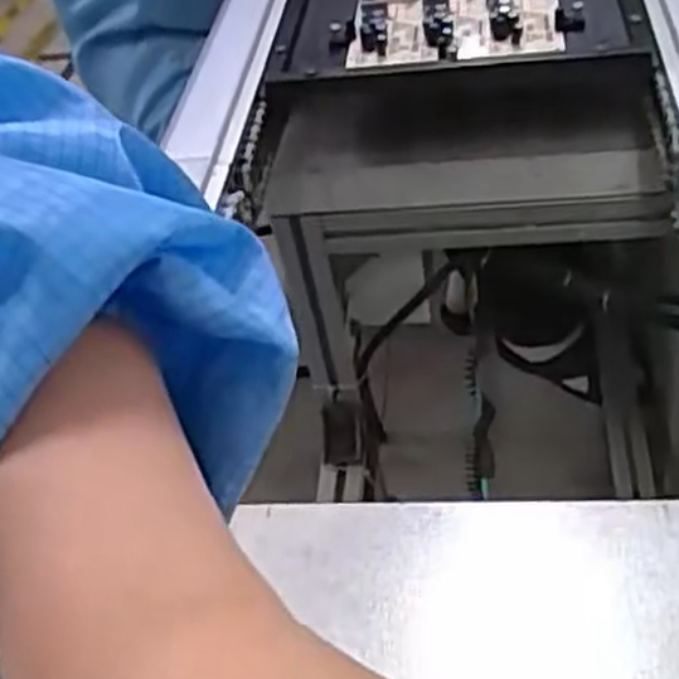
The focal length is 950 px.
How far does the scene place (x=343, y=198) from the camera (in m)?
0.722

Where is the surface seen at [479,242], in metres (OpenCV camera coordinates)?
(0.110, -0.076, 0.742)

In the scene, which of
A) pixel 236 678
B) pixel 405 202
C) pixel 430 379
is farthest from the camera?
pixel 430 379

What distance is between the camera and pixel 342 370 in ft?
2.822

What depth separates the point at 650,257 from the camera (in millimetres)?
807

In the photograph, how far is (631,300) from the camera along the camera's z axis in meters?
0.857

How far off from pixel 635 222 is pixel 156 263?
1.774ft

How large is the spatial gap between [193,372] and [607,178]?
1.586 ft

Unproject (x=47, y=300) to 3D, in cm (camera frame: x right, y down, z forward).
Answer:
(-6.7, -0.9, 22.0)

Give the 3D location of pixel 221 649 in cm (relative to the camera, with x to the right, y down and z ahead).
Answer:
(-2.3, 6.1, 19.3)

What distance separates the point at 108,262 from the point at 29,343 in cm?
2.6

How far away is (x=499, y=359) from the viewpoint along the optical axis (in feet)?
4.530

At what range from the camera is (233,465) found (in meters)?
0.289

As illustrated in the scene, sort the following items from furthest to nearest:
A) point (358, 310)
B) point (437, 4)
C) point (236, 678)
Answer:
point (358, 310) → point (437, 4) → point (236, 678)

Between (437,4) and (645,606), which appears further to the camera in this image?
(437,4)

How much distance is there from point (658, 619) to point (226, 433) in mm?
237

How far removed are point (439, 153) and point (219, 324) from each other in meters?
0.462

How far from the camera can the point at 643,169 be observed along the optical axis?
682 millimetres

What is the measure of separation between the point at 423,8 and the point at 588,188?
184mm

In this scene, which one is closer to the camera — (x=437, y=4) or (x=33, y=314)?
(x=33, y=314)

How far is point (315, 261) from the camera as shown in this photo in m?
0.780

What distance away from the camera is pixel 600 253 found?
2.700ft
